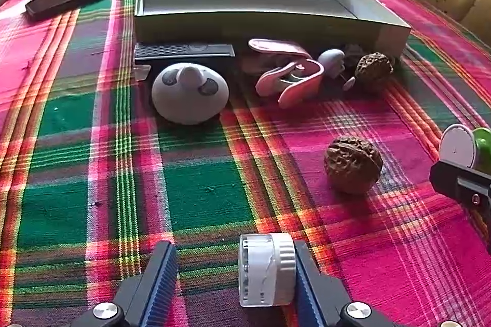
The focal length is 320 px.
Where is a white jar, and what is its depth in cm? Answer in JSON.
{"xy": [266, 270], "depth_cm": 10.1}
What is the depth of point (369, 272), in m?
0.127
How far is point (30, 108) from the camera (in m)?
0.185
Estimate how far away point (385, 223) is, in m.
0.144
